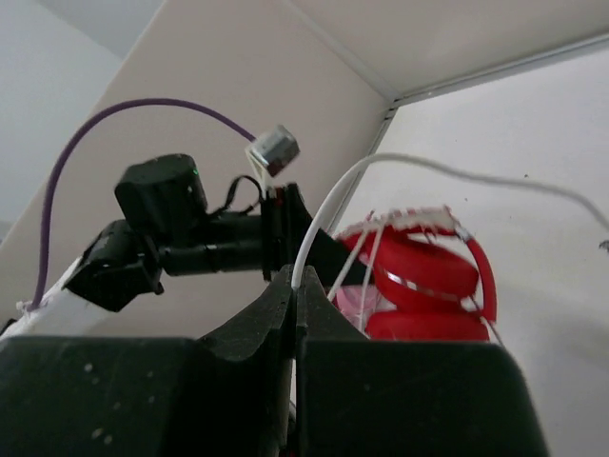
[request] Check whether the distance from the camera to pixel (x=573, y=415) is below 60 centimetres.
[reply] Yes.
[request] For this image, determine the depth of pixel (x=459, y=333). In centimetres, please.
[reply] 26.9 centimetres.
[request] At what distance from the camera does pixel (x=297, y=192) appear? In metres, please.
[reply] 0.350 metres.
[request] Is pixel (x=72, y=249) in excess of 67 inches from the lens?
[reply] No.
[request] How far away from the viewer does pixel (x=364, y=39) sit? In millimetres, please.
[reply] 846 millimetres.
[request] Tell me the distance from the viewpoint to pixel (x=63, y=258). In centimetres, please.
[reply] 70.8 centimetres.
